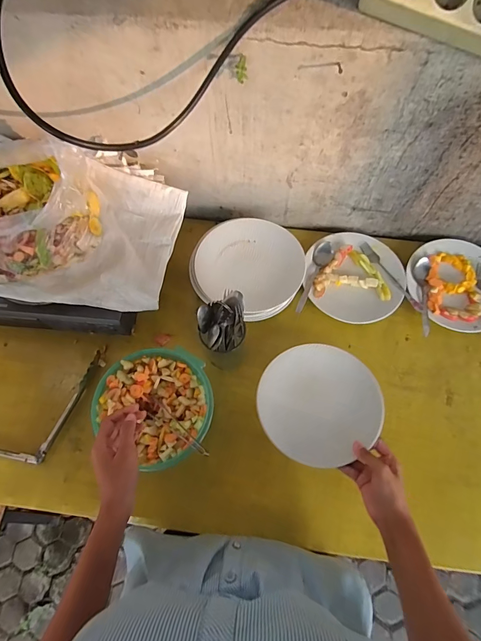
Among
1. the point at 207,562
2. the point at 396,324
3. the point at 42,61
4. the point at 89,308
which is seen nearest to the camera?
the point at 207,562

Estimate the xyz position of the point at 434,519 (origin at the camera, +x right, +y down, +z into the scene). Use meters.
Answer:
(0.310, 0.317, 0.565)

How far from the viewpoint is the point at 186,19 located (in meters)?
0.425

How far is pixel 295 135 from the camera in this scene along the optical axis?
56.3 cm

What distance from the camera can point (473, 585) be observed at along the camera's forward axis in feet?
3.934

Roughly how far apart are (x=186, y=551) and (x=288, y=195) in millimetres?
620

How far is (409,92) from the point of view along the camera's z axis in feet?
1.570

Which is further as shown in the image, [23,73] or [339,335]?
[339,335]

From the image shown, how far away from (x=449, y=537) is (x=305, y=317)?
16.49 inches

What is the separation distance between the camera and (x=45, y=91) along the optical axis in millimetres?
527

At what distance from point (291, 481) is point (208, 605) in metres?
0.336

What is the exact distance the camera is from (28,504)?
58.7 cm

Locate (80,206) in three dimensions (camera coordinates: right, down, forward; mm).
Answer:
(-224, -159, 494)

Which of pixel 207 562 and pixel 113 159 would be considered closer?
pixel 207 562

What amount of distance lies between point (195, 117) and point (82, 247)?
0.273 meters

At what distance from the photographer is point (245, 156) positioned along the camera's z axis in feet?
2.020

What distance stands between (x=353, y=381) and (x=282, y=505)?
0.236 meters

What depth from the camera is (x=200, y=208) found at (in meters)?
0.754

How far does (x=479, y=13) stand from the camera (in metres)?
0.387

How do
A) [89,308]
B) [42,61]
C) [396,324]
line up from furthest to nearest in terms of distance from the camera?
[396,324] → [89,308] → [42,61]

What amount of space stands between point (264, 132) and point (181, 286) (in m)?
0.340

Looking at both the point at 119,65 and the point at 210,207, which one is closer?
the point at 119,65

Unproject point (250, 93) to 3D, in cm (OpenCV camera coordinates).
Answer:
(1.4, -32.3, 50.3)
